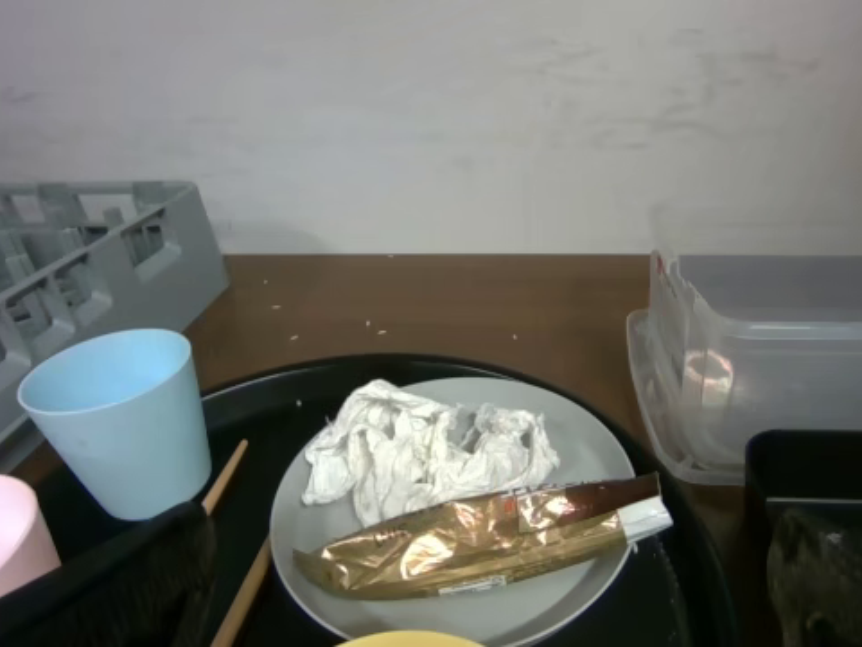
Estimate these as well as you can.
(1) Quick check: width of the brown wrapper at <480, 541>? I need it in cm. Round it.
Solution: 4 centimeters.
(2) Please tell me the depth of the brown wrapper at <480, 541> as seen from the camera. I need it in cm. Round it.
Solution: 26 centimeters.
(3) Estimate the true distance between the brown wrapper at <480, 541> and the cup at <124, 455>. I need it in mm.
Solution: 178 millimeters.
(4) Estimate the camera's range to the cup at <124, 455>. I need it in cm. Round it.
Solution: 28 centimeters.
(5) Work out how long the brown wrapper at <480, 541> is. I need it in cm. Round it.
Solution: 14 centimeters.
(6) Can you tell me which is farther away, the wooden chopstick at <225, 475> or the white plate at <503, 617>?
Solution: The wooden chopstick.
